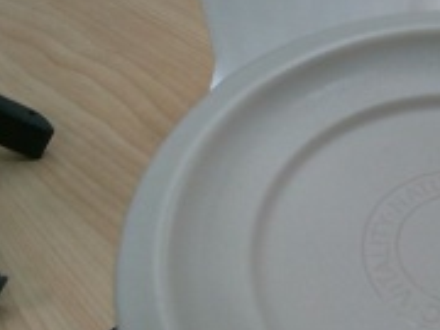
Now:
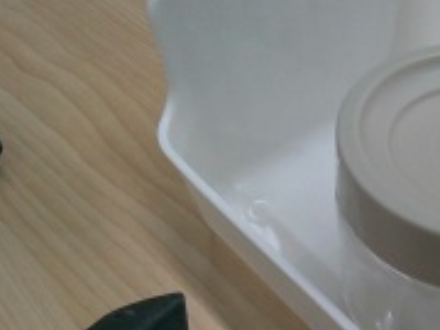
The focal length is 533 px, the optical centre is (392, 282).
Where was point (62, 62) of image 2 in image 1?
[93, 55]
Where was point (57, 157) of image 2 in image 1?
[100, 139]
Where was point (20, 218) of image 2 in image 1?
[74, 194]
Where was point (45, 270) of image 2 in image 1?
[103, 237]
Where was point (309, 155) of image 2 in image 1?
hidden
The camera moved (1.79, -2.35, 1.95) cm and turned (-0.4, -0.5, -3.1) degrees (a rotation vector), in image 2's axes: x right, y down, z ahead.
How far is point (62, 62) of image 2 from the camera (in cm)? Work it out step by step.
In image 1: (93, 55)
Lens distortion: small
With the camera's turn undone = (93, 55) rotated by (0.4, 0.5, 3.1) degrees = (111, 36)
Disparity in x = 111 - 62 = 49 px
Pixels from centre = 111 - 392 = -281 px
Depth = (focal length · move right - pixels from centre · move ahead) / disparity = (533 · 1.79 - (-281) · 1.95) / 49 = (954.07 - (-547.95)) / 49 = 1502.02 / 49 = 30.7 cm
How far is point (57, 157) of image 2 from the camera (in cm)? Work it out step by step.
In image 1: (100, 139)
Lens distortion: small
With the camera's turn undone = (100, 139) rotated by (0.4, 0.5, 3.1) degrees = (114, 120)
Disparity in x = 114 - 57 = 57 px
Pixels from centre = 114 - 392 = -278 px
Depth = (focal length · move right - pixels from centre · move ahead) / disparity = (533 · 1.79 - (-278) · 1.95) / 57 = (954.07 - (-542.1)) / 57 = 1496.17 / 57 = 26.2 cm
